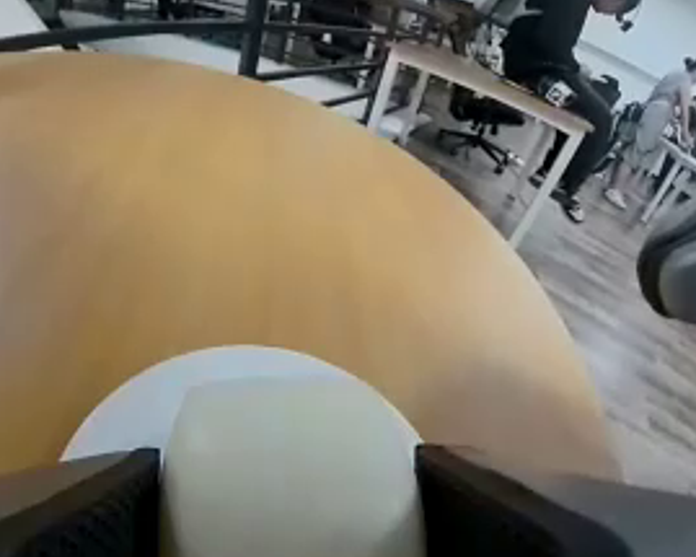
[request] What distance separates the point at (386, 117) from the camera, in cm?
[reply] 283.9
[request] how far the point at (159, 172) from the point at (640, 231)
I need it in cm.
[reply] 406.3
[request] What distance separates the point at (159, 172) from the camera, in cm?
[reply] 28.2
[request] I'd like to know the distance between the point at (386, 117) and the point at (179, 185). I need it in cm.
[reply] 283.7
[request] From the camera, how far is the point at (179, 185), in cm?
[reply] 27.7
